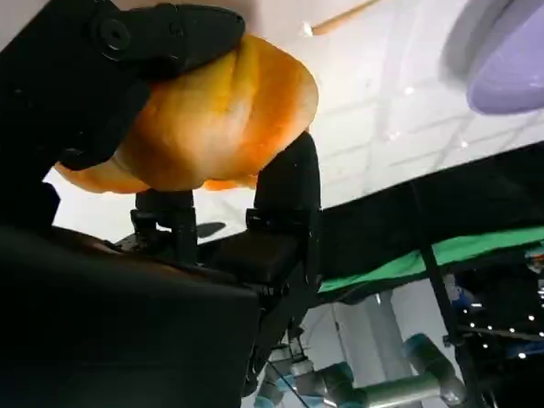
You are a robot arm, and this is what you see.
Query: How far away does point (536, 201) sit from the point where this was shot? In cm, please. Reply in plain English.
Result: Looking through the camera, point (536, 201) is about 73.8 centimeters away.
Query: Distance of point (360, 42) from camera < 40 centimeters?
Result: Yes.
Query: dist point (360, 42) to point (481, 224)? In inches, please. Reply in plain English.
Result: Point (481, 224) lies at a distance from point (360, 42) of about 27.0 inches.
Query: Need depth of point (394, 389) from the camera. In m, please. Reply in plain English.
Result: From the viewpoint of this photo, point (394, 389) is 1.096 meters away.
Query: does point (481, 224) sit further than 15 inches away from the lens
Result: Yes.
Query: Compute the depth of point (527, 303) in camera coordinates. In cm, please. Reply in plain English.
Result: Point (527, 303) sits 282.6 centimeters from the camera.
